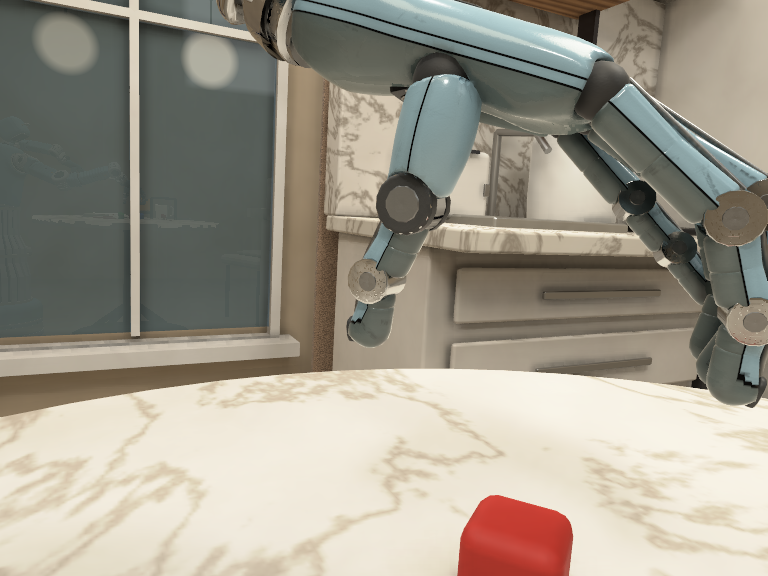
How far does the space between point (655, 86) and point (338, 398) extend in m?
2.425

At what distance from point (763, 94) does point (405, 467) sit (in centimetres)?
224.9

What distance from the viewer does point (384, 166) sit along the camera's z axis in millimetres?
1843

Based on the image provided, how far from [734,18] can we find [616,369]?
144.6cm

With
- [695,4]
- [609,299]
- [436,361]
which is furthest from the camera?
[695,4]

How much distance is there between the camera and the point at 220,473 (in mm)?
323

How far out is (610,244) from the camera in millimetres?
1331

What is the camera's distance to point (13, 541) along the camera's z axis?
0.820ft

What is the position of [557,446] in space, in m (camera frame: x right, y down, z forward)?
(0.123, 0.112, 0.391)

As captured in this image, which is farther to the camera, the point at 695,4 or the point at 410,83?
the point at 695,4

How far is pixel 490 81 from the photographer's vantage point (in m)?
0.188

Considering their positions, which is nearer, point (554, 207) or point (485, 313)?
point (485, 313)

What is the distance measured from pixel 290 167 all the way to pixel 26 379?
3.617 ft

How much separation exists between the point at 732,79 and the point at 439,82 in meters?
2.377

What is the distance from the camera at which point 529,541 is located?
0.673 ft

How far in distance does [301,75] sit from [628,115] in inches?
77.44

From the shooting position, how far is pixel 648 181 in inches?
7.15

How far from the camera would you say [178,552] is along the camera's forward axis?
0.249 meters

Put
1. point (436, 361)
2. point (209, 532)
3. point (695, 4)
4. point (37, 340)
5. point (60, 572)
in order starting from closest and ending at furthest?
point (60, 572)
point (209, 532)
point (436, 361)
point (37, 340)
point (695, 4)

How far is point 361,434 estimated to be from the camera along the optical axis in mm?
391

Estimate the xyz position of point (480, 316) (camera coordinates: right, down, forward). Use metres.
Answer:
(0.243, 0.072, 1.390)

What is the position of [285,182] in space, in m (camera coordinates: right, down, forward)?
(-0.358, -0.384, 2.006)

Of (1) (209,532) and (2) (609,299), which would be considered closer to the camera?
(1) (209,532)
